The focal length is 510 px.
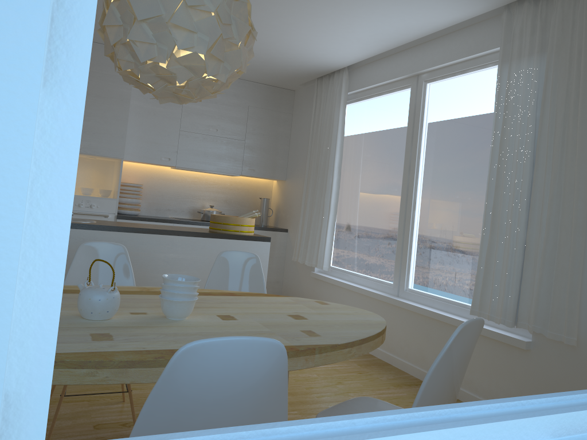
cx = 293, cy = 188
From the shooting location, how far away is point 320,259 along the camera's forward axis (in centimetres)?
522

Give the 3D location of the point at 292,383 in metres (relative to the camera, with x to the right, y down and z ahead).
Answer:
(-0.01, 1.35, 3.50)

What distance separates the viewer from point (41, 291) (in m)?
0.34

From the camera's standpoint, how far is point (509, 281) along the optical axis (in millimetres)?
3100

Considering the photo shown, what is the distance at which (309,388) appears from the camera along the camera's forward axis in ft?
11.3

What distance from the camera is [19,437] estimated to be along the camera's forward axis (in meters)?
0.33

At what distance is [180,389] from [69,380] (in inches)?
18.5

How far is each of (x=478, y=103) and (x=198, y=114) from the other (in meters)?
3.29

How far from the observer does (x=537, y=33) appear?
3184 millimetres

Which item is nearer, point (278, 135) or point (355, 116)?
point (355, 116)

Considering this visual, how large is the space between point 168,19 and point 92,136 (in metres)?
3.75

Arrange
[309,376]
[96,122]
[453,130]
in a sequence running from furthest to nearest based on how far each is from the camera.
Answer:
1. [96,122]
2. [453,130]
3. [309,376]

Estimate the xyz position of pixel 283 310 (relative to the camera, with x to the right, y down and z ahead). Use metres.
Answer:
(-0.05, 0.56, 2.34)

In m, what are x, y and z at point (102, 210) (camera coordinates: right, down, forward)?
(-1.98, 0.23, 5.28)

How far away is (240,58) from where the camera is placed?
204cm

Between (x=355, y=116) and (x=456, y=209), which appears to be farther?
(x=355, y=116)

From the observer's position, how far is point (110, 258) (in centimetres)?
292

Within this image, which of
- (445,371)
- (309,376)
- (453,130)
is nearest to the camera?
(445,371)

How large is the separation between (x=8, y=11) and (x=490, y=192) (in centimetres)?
341

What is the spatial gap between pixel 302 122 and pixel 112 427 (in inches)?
167

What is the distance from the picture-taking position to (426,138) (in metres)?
4.26

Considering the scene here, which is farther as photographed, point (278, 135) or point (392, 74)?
point (278, 135)

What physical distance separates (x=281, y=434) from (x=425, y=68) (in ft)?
13.5
